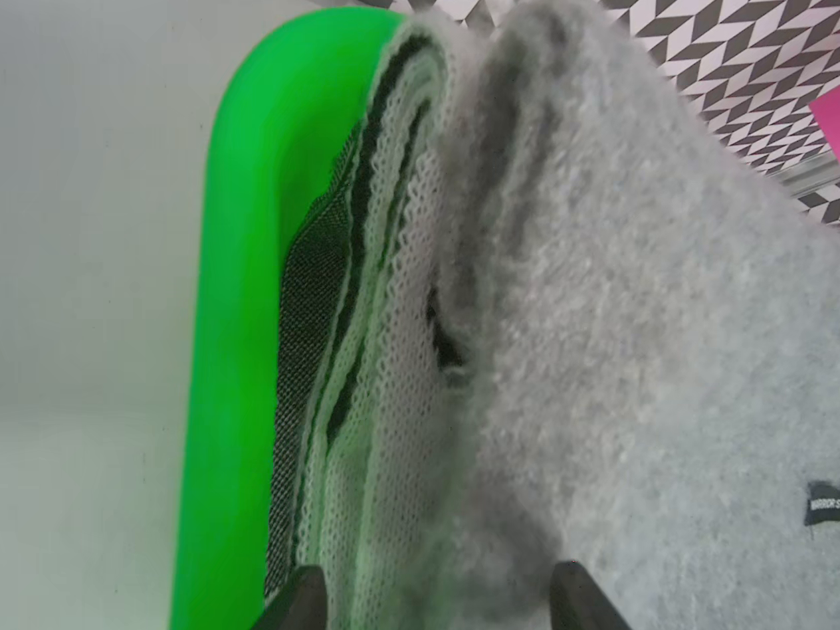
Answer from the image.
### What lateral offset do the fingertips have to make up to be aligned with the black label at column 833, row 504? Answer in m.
Approximately 0.209 meters right.

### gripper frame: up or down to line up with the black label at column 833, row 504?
It's down in the gripper's frame.

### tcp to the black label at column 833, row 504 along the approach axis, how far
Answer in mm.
About 84 millimeters, forward only.

